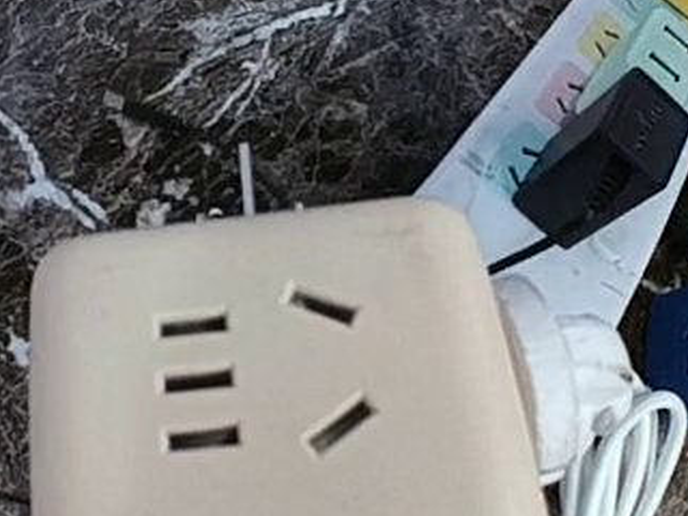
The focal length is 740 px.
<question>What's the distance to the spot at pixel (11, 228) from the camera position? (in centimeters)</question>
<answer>Around 24 centimeters.</answer>
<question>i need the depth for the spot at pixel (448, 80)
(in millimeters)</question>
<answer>Around 310 millimeters.</answer>
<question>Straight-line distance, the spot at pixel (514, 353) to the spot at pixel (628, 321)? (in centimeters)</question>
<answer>Around 24 centimeters.</answer>
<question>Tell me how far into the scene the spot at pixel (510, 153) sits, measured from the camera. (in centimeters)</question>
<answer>Around 26 centimeters.</answer>
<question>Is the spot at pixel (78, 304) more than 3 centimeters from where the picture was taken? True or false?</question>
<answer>True.</answer>
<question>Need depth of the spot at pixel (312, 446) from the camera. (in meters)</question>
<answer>Around 0.07 meters.</answer>
